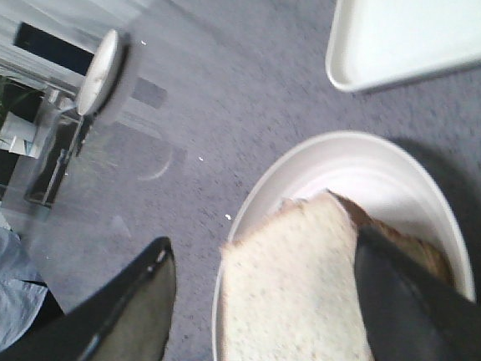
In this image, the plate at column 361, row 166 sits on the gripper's right.
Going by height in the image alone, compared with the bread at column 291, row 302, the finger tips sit higher.
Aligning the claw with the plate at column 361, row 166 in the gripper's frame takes 2.4 inches to the right and 1.3 inches down.
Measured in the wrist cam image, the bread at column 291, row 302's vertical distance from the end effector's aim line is 3.1 inches down.
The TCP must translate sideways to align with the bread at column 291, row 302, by 0.5 inches to the right.
